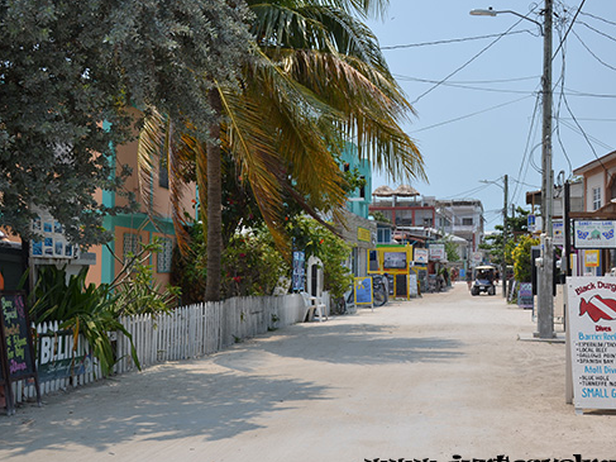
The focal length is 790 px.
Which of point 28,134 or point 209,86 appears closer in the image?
point 28,134

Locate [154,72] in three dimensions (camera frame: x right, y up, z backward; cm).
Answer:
(-187, 193, -971)

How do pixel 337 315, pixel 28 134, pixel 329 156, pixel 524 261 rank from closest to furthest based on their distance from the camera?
pixel 28 134 < pixel 329 156 < pixel 337 315 < pixel 524 261

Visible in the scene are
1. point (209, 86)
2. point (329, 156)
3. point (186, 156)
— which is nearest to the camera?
point (209, 86)

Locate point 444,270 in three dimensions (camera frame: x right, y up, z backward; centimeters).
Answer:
(1309, -376, -7546)

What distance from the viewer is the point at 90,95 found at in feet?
29.5

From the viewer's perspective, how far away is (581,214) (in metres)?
21.8

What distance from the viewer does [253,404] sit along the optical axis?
9514 millimetres

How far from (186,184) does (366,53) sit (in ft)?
21.0

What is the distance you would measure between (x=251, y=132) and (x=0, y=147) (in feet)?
22.7

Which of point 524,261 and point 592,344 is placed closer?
point 592,344

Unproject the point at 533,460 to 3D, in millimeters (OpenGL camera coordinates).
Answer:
(1870, -1902, -6533)

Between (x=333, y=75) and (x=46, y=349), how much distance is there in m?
8.25

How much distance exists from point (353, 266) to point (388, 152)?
2848cm

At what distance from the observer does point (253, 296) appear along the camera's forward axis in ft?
65.0

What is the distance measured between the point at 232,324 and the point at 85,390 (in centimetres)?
694

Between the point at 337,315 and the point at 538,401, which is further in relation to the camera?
the point at 337,315

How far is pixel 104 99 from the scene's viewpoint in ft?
30.8

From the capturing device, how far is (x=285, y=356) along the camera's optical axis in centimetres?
1489

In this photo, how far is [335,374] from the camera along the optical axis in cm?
1223

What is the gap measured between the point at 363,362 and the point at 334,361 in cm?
57

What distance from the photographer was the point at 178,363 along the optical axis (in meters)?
13.6

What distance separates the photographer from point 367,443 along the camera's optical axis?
720 centimetres
